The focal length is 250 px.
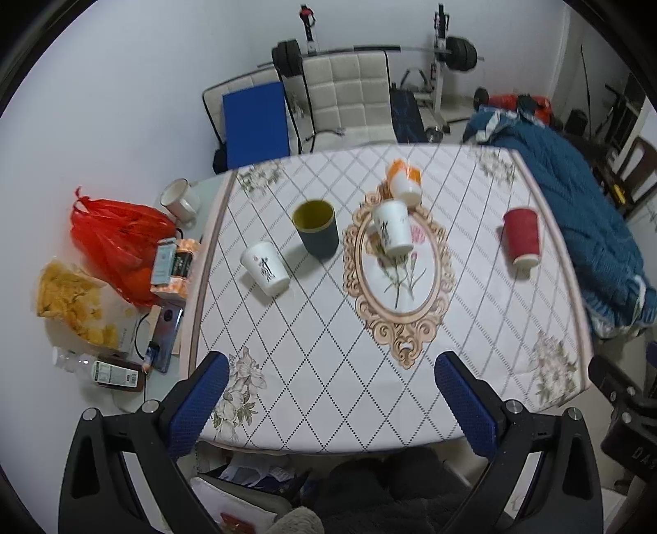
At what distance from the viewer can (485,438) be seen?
63 mm

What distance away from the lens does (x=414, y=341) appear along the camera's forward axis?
0.39 m

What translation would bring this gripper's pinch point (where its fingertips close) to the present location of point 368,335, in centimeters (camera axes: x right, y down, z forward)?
(6.3, 6.0, 27.8)

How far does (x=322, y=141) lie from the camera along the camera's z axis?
1070mm

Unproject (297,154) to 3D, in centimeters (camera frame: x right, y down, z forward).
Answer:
(-15.5, -59.0, 108.6)

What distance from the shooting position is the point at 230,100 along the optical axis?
86.2cm

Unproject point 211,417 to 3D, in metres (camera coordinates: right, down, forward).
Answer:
(-0.222, 0.260, 0.380)

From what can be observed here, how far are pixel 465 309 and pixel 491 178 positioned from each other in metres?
0.37

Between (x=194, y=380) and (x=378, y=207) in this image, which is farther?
(x=378, y=207)

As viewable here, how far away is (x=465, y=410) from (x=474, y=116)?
185.4 cm

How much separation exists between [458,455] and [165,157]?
167.9 centimetres

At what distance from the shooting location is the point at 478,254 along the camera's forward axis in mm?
434

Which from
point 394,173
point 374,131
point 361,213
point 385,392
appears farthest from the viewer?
point 374,131

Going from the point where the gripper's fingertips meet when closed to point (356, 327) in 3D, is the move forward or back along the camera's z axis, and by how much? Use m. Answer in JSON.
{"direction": "forward", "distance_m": 0.286}

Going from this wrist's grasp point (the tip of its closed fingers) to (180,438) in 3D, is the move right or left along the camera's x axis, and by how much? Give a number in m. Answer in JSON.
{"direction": "left", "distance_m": 0.053}

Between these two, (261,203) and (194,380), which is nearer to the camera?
(194,380)

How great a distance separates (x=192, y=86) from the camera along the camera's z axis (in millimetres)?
746

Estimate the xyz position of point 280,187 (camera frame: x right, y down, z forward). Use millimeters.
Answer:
(-119, -219, 574)

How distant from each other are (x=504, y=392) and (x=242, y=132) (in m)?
1.24

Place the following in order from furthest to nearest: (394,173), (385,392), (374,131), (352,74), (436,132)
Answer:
(436,132)
(374,131)
(352,74)
(394,173)
(385,392)

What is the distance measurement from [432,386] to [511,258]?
30.6 cm

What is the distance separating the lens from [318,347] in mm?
413

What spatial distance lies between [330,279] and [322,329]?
0.307ft

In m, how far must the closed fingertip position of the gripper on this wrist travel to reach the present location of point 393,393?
0.29

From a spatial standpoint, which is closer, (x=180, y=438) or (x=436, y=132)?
(x=180, y=438)

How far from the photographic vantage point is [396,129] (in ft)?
4.64

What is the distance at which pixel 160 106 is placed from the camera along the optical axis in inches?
23.37
